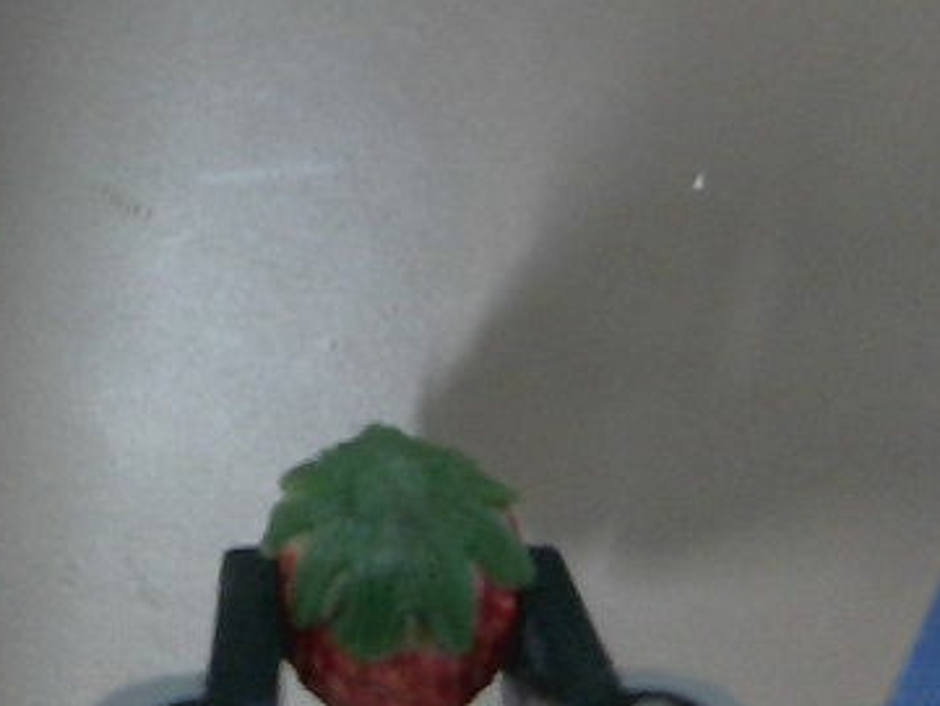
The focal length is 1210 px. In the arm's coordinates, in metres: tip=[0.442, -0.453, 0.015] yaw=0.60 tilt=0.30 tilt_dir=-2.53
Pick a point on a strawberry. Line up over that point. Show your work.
Strawberry: at (397, 548)
Going straight down, the gripper lands at: (391, 624)
Gap right in the image ≈ 0.007 m
Gap up in the image ≈ 0.022 m
Image right, in the arm's axes = (cos(yaw), sin(yaw)) = (cos(0.60), sin(0.60)) = (0.825, 0.565)
Image up, in the arm's axes = (-sin(yaw), cos(yaw)) = (-0.565, 0.825)
Move = gap right × image right + gap up × image up = 0.007 × (0.825, 0.565) + 0.022 × (-0.565, 0.825) = (-0.007, 0.022) m
Goal = tip + move = (0.442, -0.453) + (-0.007, 0.022) = (0.435, -0.431) m
Length of the move = √((-0.007)² + 0.022²) = 0.023 m
Lined up to begin with (within 0.02 m)? 0.023 ≥ 0.02, so no
